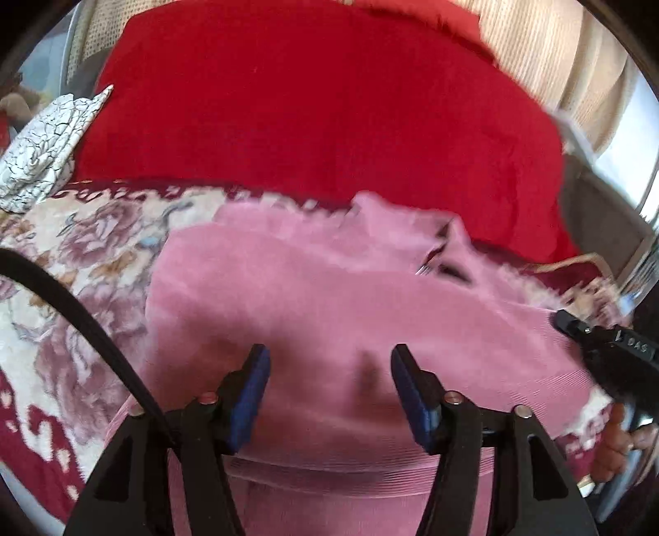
> Given 20 cm, is the red cover at 309,116 nearer the camera than that? True or false?
false
> Calculate the distance from the red cover at 309,116 to the spot at pixel 510,219.
roughly 48.6 cm
> Depth estimate for the spot at pixel 420,267, please.
roughly 25.3 cm
> Measure how far the spot at pixel 431,307 and the spot at pixel 442,435 are from each other.
roughly 13.1 cm
> Less than 20 cm from the camera: is that where the spot at pixel 320,450 is? True or false?
true
> For this photo, is the spot at pixel 335,163 or the spot at pixel 325,285 closer to the camera?
the spot at pixel 325,285
